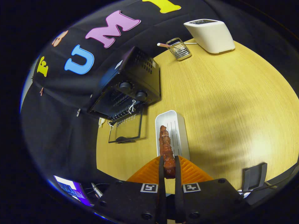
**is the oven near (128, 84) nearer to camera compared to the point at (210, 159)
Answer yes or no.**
no

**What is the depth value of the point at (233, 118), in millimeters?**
The point at (233, 118) appears at a camera distance of 170 millimeters.

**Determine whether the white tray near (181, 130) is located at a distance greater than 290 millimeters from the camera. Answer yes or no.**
no

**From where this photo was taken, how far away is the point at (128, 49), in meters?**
The point at (128, 49) has a depth from the camera of 0.614 meters.

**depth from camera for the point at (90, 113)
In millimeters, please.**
The point at (90, 113) appears at a camera distance of 449 millimeters.

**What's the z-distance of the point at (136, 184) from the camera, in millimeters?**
The point at (136, 184) sits 61 millimeters from the camera.

